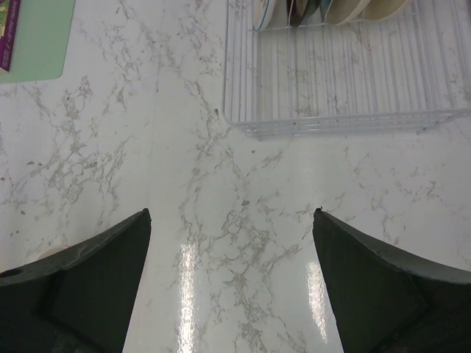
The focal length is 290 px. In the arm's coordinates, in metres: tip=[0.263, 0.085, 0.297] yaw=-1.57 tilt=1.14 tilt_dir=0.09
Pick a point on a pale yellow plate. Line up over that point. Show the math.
Pale yellow plate: at (377, 12)
Spot straight below the gripper: (270, 242)
Gap right in the picture: about 0.175 m
Gap up in the picture: about 0.323 m
Picture right, in the arm's axes = (cos(yaw), sin(yaw)) = (cos(-1.57), sin(-1.57)) = (0.001, -1.000)
Picture up, in the arm's axes = (-sin(yaw), cos(yaw)) = (1.000, 0.001)
Move = gap right * picture right + gap up * picture up = 0.175 * (0.001, -1.000) + 0.323 * (1.000, 0.001) = (0.323, -0.175) m
New position = tip + move = (0.263, 0.085) + (0.323, -0.175) = (0.586, -0.090) m
Length of the move = sqrt(0.323^2 + (-0.175)^2) = 0.367 m
Lined up before moving (within 0.02 m)? 0.367 >= 0.02, so no
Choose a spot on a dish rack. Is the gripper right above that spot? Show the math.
Dish rack: at (358, 76)
Spot straight below the gripper: (270, 242)
Gap right in the picture: about 0.152 m
Gap up in the picture: about 0.254 m
Picture right, in the arm's axes = (cos(yaw), sin(yaw)) = (cos(-1.57), sin(-1.57)) = (0.001, -1.000)
Picture up, in the arm's axes = (-sin(yaw), cos(yaw)) = (1.000, 0.001)
Move = gap right * picture right + gap up * picture up = 0.152 * (0.001, -1.000) + 0.254 * (1.000, 0.001) = (0.254, -0.152) m
New position = tip + move = (0.263, 0.085) + (0.254, -0.152) = (0.517, -0.067) m
Length of the move = sqrt(0.254^2 + (-0.152)^2) = 0.296 m
Lined up (within 0.02 m)? 0.296 >= 0.02, so no
